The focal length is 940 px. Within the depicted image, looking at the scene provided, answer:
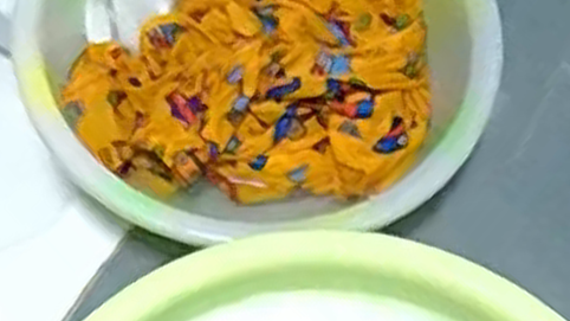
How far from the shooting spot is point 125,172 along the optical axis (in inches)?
28.10

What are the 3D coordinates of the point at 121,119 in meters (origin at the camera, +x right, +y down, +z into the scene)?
(-0.126, -0.032, 0.716)

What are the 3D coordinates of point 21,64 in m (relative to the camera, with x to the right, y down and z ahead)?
(-0.193, -0.070, 0.682)

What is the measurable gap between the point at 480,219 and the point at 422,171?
130 millimetres

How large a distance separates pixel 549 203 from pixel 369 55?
209 millimetres

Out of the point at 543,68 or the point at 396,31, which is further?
the point at 543,68

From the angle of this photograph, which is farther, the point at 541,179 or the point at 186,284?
the point at 541,179

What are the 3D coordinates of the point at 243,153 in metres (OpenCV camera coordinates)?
(-0.032, -0.005, 0.723)

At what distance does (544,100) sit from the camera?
850 millimetres

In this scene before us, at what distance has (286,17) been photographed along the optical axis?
0.760 meters

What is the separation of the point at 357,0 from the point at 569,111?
0.226m

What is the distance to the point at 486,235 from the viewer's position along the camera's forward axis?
30.64 inches

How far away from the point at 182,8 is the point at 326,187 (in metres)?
0.191

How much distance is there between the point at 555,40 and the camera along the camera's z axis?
0.883 meters

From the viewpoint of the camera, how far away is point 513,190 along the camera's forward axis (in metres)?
0.805

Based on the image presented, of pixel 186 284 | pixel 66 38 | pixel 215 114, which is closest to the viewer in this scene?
pixel 186 284

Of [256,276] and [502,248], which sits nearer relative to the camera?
[256,276]

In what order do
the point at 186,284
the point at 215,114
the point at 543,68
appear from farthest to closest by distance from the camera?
the point at 543,68
the point at 215,114
the point at 186,284

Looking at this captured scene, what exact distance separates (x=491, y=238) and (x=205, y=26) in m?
0.290

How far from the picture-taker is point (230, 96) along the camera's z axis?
0.692 metres

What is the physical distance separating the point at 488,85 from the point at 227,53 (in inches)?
7.67

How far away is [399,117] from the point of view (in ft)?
2.363

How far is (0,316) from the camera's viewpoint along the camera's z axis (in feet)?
2.413
